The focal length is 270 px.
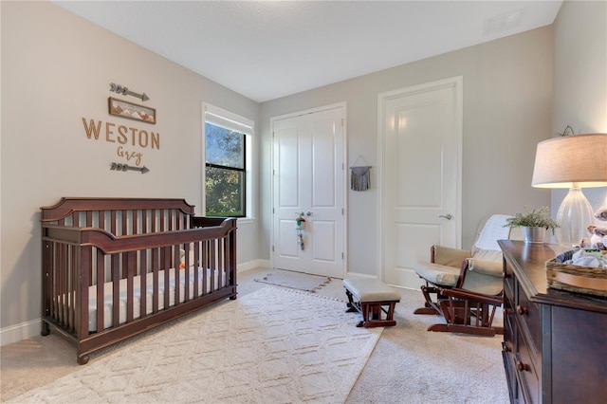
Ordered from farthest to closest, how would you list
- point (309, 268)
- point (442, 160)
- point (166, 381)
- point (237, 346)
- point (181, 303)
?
point (309, 268) > point (442, 160) > point (181, 303) > point (237, 346) > point (166, 381)

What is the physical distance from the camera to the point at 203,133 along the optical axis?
11.2ft

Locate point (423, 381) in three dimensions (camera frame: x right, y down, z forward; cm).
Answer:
(68, 102, 153)

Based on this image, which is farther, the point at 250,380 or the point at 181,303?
the point at 181,303

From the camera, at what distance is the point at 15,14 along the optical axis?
6.41 ft

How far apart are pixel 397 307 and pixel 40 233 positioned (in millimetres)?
3107

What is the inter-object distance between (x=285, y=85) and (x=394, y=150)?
1716mm

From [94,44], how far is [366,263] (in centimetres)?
360

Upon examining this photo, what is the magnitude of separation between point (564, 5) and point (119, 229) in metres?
4.24

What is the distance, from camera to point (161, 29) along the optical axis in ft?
8.16

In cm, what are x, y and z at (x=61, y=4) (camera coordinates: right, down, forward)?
(-194, -159, 216)

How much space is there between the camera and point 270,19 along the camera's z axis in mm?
2336

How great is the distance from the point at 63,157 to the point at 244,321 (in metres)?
2.02

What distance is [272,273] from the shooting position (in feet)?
12.7

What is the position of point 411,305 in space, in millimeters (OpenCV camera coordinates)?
(1053, 1016, 2631)

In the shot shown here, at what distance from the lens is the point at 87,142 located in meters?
2.37

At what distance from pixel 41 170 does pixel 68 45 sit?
3.49ft

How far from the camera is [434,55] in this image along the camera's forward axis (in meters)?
2.95

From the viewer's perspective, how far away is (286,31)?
2.51 m

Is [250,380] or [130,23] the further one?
[130,23]

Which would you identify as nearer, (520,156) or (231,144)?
(520,156)

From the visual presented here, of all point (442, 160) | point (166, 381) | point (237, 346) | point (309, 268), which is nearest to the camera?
point (166, 381)

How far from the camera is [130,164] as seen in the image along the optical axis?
2.68 metres
